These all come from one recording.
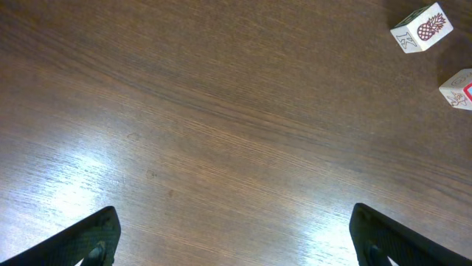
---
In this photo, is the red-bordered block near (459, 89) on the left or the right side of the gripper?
Right.
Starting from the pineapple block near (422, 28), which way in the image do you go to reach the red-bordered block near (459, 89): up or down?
Down.
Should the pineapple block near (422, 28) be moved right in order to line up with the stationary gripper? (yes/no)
No.
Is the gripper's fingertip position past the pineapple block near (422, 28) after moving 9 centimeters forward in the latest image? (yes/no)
No.
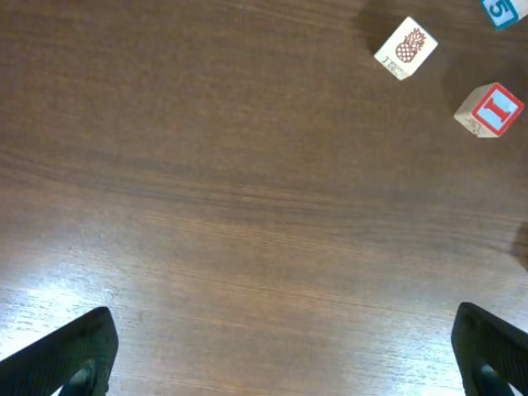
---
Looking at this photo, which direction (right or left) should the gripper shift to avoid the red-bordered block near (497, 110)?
Left.
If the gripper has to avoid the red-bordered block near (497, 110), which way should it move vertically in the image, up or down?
Down.
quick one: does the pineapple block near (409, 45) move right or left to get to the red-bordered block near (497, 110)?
Right.
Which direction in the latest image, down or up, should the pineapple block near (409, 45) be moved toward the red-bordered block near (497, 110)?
Down.
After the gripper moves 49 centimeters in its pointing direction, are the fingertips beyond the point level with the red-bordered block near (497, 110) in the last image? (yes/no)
Yes.
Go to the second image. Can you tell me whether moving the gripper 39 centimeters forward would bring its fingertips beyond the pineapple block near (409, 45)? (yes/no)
Yes.
